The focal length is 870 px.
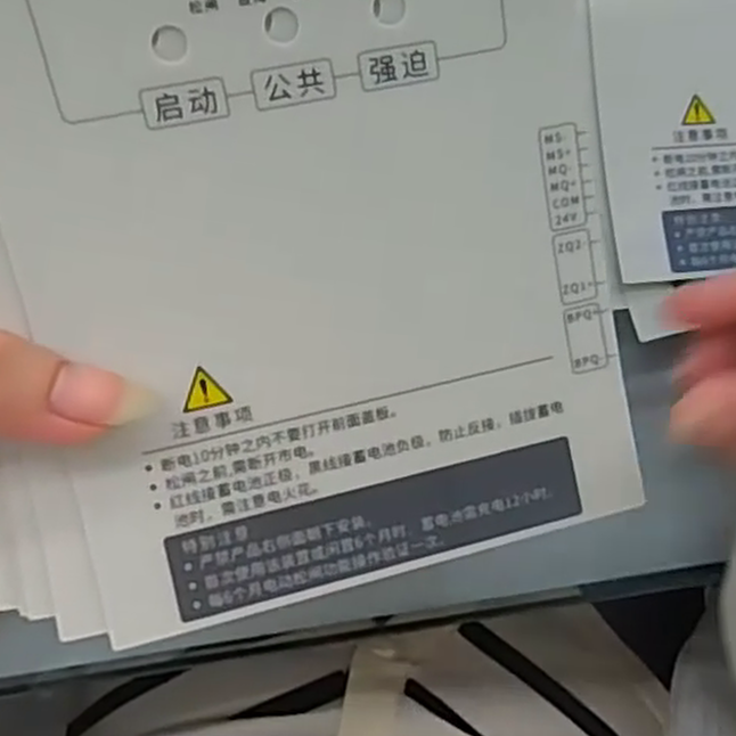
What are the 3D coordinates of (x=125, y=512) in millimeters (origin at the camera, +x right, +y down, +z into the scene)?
(-54, 32, 202)

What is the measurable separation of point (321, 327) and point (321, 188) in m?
0.032

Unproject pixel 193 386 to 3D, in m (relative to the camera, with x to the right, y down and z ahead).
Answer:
(-0.039, 0.004, 0.200)

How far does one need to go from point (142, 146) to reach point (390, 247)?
0.191 feet

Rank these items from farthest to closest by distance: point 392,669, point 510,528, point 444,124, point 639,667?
point 639,667 > point 392,669 > point 510,528 > point 444,124

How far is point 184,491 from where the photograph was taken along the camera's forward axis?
0.668 feet

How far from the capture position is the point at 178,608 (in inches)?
8.10

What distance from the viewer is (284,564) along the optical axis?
0.683 feet

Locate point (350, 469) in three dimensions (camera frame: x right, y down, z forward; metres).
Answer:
(-0.004, 0.024, 0.208)

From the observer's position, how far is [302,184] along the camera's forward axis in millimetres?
191

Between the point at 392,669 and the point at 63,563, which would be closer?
the point at 63,563

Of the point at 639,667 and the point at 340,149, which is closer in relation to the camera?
the point at 340,149

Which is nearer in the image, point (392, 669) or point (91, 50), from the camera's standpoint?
point (91, 50)

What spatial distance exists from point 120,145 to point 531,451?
4.68 inches

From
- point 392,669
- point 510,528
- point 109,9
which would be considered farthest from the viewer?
point 392,669

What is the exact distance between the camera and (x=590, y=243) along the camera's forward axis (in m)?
0.205

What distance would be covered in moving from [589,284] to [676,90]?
0.325 feet

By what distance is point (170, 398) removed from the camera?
200 millimetres

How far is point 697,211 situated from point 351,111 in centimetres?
13.1

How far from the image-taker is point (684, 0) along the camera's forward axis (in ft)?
0.859

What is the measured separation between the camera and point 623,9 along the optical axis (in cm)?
26.2

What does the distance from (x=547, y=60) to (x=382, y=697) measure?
0.778 ft

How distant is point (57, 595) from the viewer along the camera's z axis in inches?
8.00
